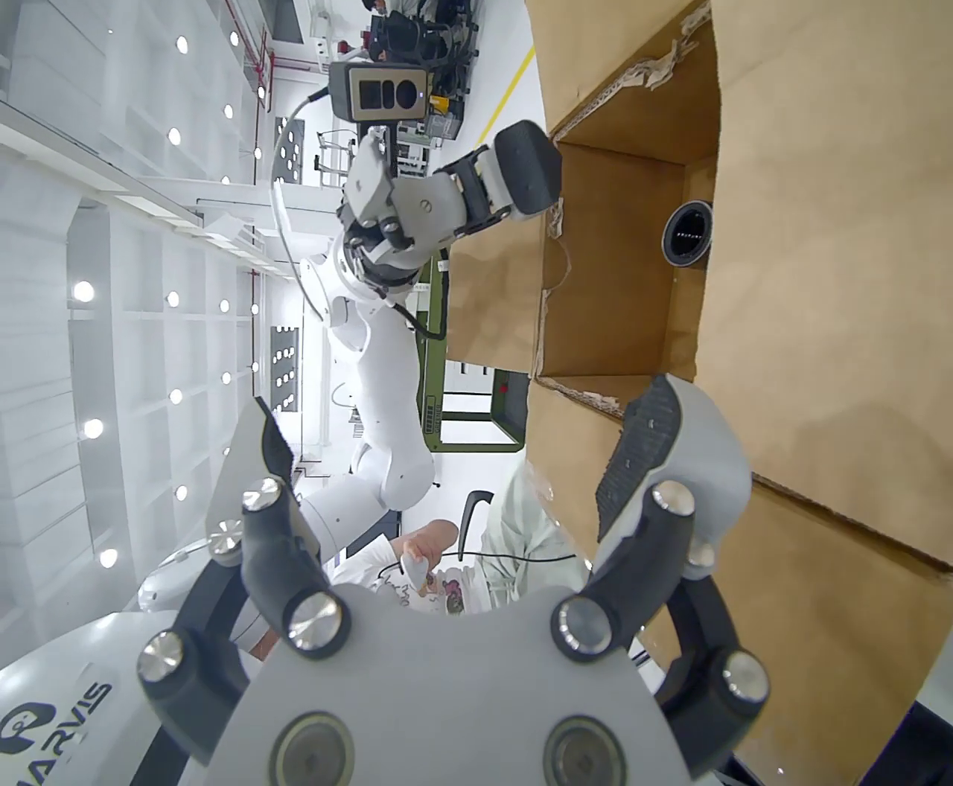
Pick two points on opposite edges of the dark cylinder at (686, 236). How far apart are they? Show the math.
Actual span ~ 5.1 cm
Edges: (683, 267), (690, 201)
Span in pixels = sqrt((690 - 683)**2 + (267 - 201)**2) = 66 px
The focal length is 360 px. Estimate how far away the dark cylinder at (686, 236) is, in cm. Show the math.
Depth = focal length * actual span / span in pixels = 360 * 5.1 / 66 = 27.8 cm
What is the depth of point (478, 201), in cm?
24.1
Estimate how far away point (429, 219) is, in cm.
23.7
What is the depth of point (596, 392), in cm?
28.0
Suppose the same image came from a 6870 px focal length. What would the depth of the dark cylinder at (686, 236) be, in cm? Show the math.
Depth = focal length * actual span / span in pixels = 6870 * 5.1 / 66 = 530.9 cm
